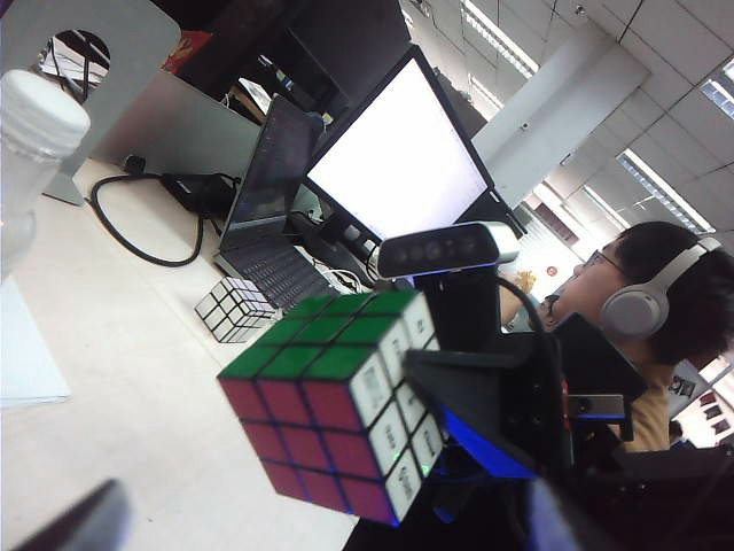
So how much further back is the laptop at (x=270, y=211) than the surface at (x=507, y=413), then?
0.743 metres
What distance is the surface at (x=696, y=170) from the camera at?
4.243 metres
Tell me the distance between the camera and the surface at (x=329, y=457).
0.168 metres
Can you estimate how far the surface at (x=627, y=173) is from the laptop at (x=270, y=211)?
4.948 metres
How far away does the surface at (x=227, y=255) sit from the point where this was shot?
0.789 metres
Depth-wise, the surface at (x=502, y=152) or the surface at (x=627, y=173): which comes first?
the surface at (x=502, y=152)
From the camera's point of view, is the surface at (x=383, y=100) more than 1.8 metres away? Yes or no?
no
